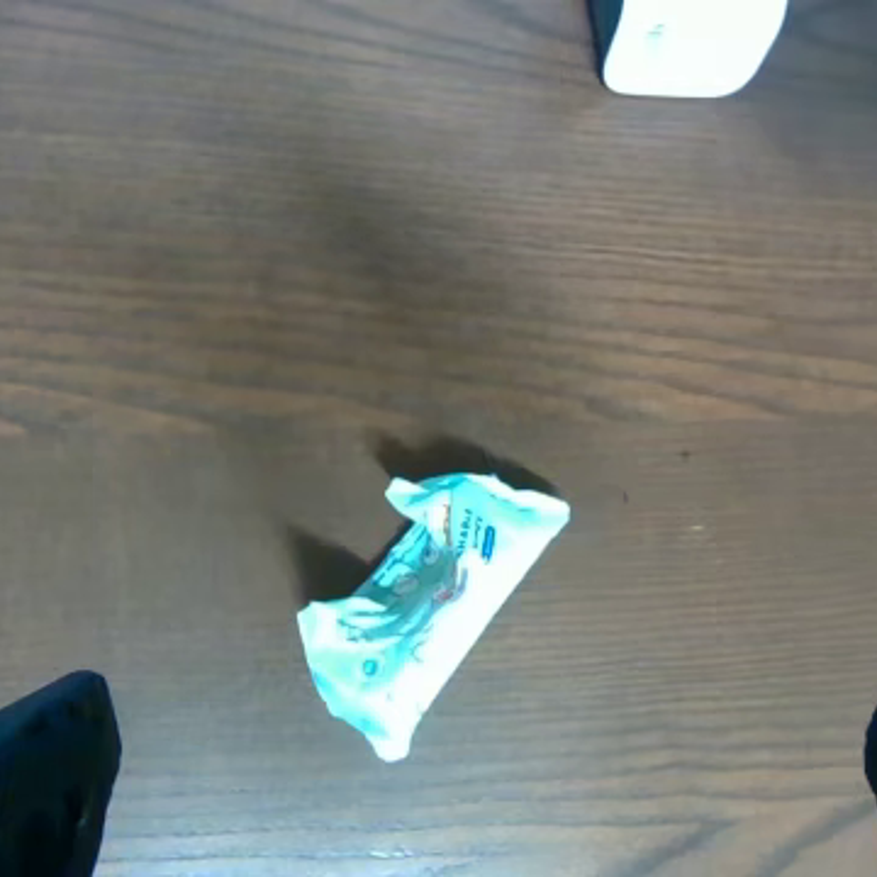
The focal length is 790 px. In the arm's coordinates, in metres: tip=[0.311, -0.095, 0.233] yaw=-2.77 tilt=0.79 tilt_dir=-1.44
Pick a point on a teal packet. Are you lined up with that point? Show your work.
Teal packet: at (388, 637)
Going straight down, the gripper lands at: (353, 694)
Offset right in the image: about 0.012 m
Offset up in the image: about 0.021 m
Image right, in the arm's axes = (cos(yaw), sin(yaw)) = (cos(-2.77), sin(-2.77)) = (-0.932, -0.363)
Image up, in the arm's axes = (-sin(yaw), cos(yaw)) = (0.363, -0.932)
Move = offset right * image right + offset up * image up = 0.012 * (-0.932, -0.363) + 0.021 * (0.363, -0.932) = (-0.004, -0.024) m
Goal = tip + move = (0.311, -0.095) + (-0.004, -0.024) = (0.307, -0.119) m
Length of the move = sqrt((-0.004)^2 + (-0.024)^2) = 0.024 m
Lined up (within 0.02 m)? 0.024 >= 0.02, so no
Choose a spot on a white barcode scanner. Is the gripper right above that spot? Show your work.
White barcode scanner: at (680, 47)
Going straight down, the gripper lands at: (353, 694)
Offset right in the image: about 0.147 m
Offset up in the image: about 0.316 m
Image right, in the arm's axes = (cos(yaw), sin(yaw)) = (cos(-2.77), sin(-2.77)) = (-0.932, -0.363)
Image up, in the arm's axes = (-sin(yaw), cos(yaw)) = (0.363, -0.932)
Move = offset right * image right + offset up * image up = 0.147 * (-0.932, -0.363) + 0.316 * (0.363, -0.932) = (-0.022, -0.348) m
Goal = tip + move = (0.311, -0.095) + (-0.022, -0.348) = (0.289, -0.443) m
Length of the move = sqrt((-0.022)^2 + (-0.348)^2) = 0.349 m
Lined up (within 0.02 m)? 0.349 >= 0.02, so no
